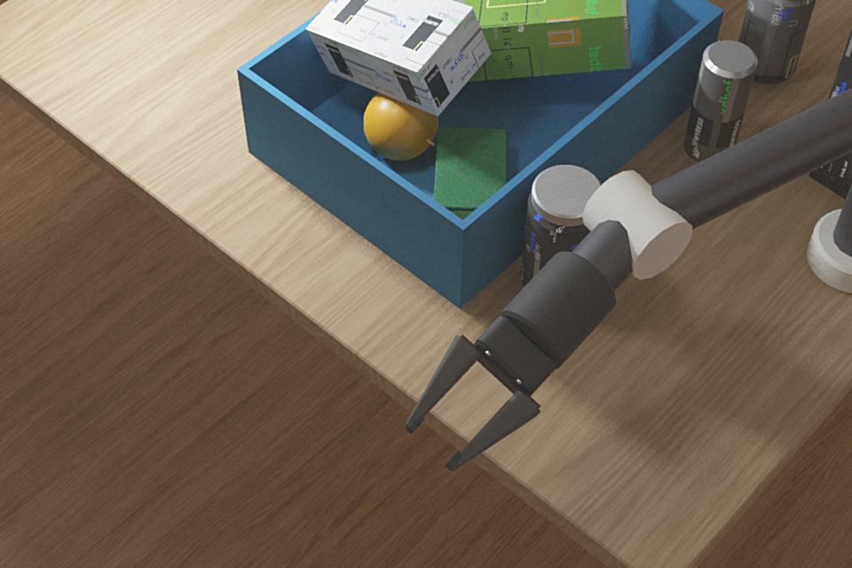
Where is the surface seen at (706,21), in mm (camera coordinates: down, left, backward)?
(-267, -285, -1393)

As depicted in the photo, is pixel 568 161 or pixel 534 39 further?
pixel 534 39

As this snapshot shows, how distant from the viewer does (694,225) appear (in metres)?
1.18

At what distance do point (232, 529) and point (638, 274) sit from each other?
3.439 ft

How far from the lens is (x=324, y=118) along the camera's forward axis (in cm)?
146.9

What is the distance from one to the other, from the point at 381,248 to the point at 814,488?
1.02 m

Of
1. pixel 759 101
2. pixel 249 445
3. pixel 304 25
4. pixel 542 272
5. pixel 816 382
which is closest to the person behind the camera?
pixel 542 272

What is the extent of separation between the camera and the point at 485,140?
1405mm

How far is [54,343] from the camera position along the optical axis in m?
2.23

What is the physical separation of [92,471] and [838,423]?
1.16m

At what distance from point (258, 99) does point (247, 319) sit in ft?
3.13

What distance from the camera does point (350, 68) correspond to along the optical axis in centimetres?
137.9

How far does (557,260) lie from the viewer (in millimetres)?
1144

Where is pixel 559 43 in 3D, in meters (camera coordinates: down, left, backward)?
(-0.246, -0.137, -1.402)

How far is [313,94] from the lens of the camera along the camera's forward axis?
1.46m

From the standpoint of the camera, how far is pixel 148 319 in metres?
2.26

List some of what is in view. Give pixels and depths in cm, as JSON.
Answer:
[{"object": "can", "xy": [720, 98], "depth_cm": 135.4}, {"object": "sponge", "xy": [469, 167], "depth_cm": 138.2}]

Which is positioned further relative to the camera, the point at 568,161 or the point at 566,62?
the point at 566,62
